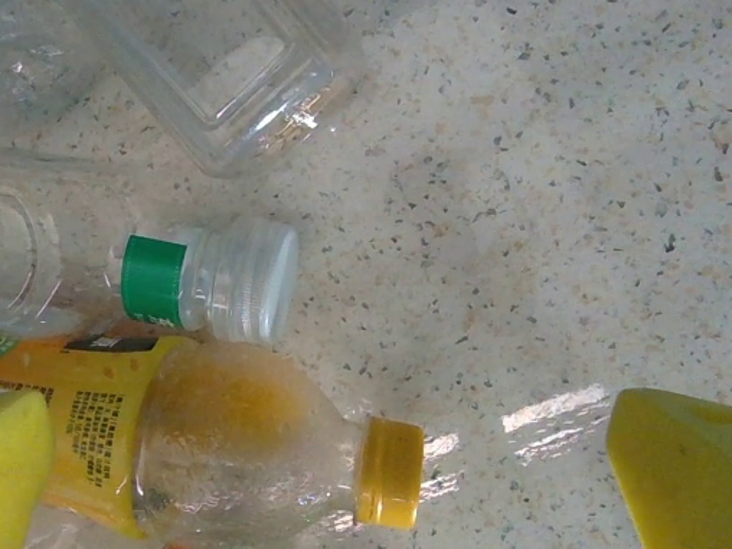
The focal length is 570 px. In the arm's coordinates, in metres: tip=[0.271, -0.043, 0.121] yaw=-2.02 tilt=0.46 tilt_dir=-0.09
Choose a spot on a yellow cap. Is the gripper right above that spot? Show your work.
Yellow cap: pixel (392, 454)
Where the gripper would land: (379, 294)
Error right in the picture ≈ 0.006 m
Error up in the picture ≈ -0.040 m
Picture right, in the arm's axes = (cos(yaw), sin(yaw)) = (cos(-2.02), sin(-2.02)) = (-0.434, -0.901)
Picture up, in the arm's axes = (-sin(yaw), cos(yaw)) = (0.901, -0.434)
Move = error right · picture right + error up · picture up = 0.006 · (-0.434, -0.901) + (-0.040) · (0.901, -0.434) = (-0.039, 0.012) m
Target = tip + move = (0.271, -0.043) + (-0.039, 0.012) = (0.232, -0.031) m
Length of the move = √((-0.039)² + 0.012²) = 0.041 m
Lined up (within 0.02 m)? 0.041 ≥ 0.02, so no
